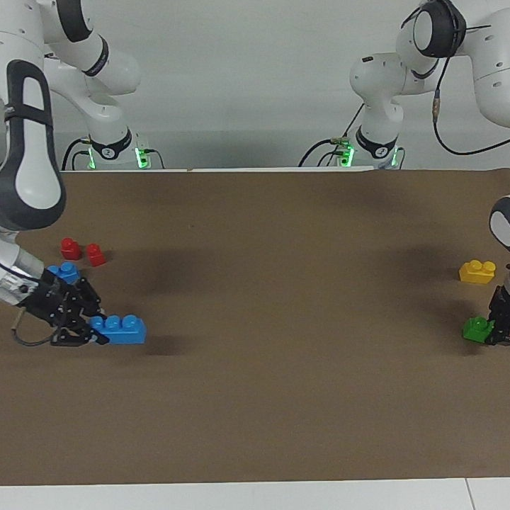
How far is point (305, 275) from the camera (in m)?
1.044
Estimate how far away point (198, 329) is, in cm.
95.7
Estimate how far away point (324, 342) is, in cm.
94.4
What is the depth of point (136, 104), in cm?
177.7
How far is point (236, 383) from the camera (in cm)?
89.0
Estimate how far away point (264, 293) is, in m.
1.013
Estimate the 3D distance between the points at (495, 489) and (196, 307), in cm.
67.3
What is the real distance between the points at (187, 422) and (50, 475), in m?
0.256
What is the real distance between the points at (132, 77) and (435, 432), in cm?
106.2
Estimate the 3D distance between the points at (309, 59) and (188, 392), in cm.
133.4
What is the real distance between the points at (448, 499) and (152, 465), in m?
0.532
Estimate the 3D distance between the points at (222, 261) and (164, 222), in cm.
19.8
